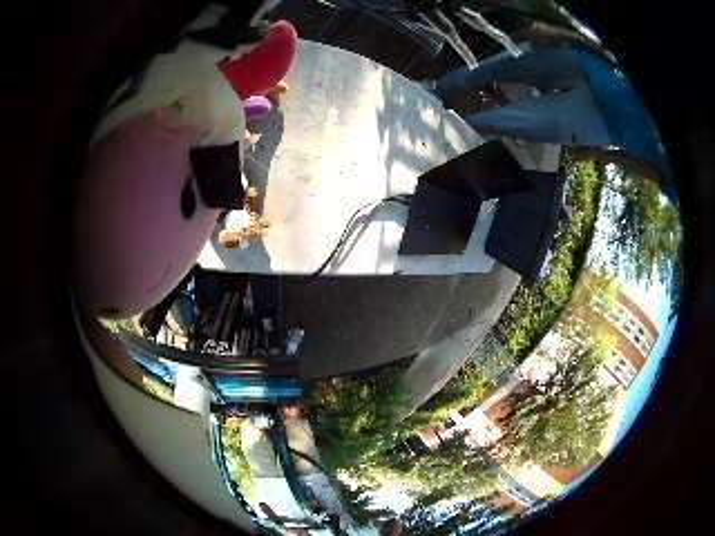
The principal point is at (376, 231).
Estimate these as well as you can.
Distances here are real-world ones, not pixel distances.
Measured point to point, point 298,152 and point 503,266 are 283.4 centimetres apart.
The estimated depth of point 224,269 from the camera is 32.8 centimetres.
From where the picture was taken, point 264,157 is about 28.3 centimetres away.
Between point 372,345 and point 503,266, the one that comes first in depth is point 372,345.
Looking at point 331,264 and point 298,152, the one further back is point 331,264.
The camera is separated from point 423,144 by 41.7 centimetres.
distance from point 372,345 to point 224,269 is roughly 148.7 centimetres
